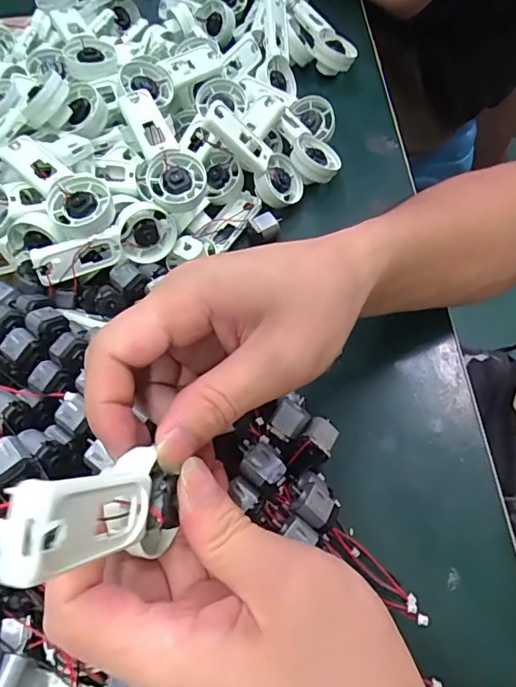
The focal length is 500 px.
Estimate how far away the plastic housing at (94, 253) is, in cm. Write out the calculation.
Endpoints: (40, 282), (173, 220)
Physical span ≈ 9.7 cm
Span in the image = √((173 − 40)² + (282 − 220)²) = 147 px
Depth = focal length × physical span ÷ span in the image = 500 × 9.7 ÷ 147 = 33.0 cm
